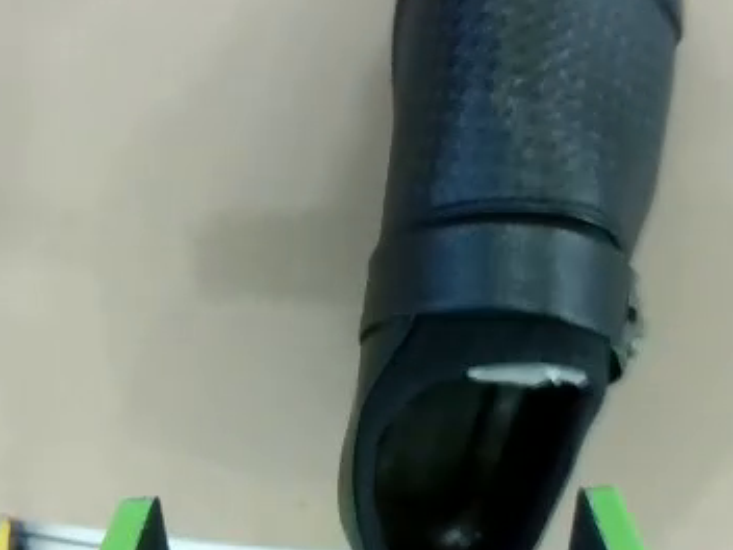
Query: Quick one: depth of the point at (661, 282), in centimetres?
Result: 27.2 centimetres
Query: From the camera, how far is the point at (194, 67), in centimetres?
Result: 23.9 centimetres
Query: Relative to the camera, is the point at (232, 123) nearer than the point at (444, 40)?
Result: no
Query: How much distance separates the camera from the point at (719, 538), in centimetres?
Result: 32.9 centimetres
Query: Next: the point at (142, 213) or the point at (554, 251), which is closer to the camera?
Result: the point at (554, 251)
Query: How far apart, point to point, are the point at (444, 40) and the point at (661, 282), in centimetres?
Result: 13.9 centimetres
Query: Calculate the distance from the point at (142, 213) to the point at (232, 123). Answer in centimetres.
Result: 4.7 centimetres
